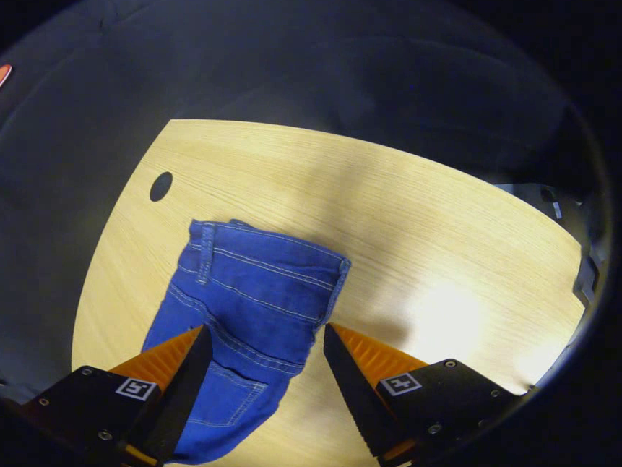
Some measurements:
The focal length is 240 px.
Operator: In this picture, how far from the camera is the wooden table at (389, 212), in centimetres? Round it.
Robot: The wooden table at (389, 212) sits about 19cm away.
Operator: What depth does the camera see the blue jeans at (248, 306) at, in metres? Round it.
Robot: 0.18m, roughly.
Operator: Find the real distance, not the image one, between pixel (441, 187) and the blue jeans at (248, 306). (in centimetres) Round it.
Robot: That's roughly 20cm.
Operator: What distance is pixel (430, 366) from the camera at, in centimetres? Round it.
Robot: It's 8cm away.
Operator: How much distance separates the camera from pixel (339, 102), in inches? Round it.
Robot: Roughly 20in.
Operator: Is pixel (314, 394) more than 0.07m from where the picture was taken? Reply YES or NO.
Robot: YES
